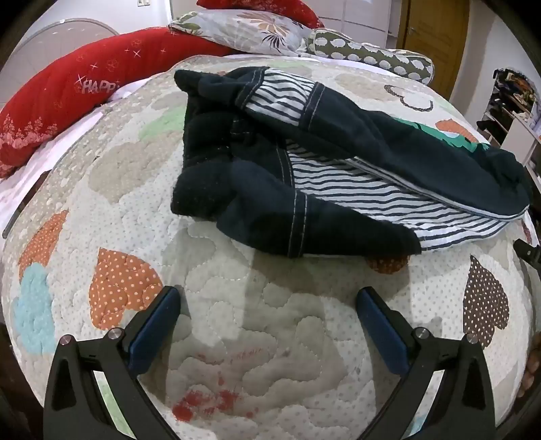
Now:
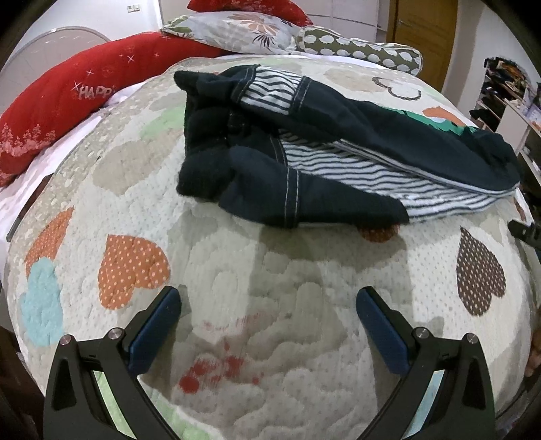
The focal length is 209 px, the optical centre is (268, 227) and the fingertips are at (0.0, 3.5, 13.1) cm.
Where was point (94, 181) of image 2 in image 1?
[90, 183]
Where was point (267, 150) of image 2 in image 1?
[272, 163]
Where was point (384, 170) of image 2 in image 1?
[397, 191]
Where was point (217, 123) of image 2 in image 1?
[219, 129]
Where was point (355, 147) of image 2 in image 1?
[369, 166]
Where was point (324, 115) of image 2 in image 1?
[339, 129]
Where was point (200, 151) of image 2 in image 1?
[198, 162]
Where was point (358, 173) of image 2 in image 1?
[370, 195]
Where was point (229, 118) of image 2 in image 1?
[232, 125]
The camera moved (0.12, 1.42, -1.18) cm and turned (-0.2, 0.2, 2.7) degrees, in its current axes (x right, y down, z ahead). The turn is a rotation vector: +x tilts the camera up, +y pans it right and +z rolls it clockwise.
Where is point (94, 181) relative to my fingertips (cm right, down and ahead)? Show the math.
In image 1: (90, 183)
Lens distortion: too large to triangulate
Estimated depth ≈ 17.3 cm
Right of the camera ≈ -20.0 cm
Down from the camera ≈ -5.3 cm
Offset = (right, down, depth) - fingertips = (-20.0, -5.3, 17.3) - (0.0, 3.5, 13.1) = (-20.0, -8.8, 4.2) cm
Would closing now pinch that exact spot? no
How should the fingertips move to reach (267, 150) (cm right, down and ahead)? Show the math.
In image 1: (272, 163)
Lens distortion: too large to triangulate
Estimated depth ≈ 15.2 cm
Right of the camera ≈ -0.1 cm
Down from the camera ≈ -5.9 cm
Offset = (right, down, depth) - fingertips = (-0.1, -5.9, 15.2) - (0.0, 3.5, 13.1) = (-0.1, -9.4, 2.1) cm
Would closing now pinch that exact spot? no
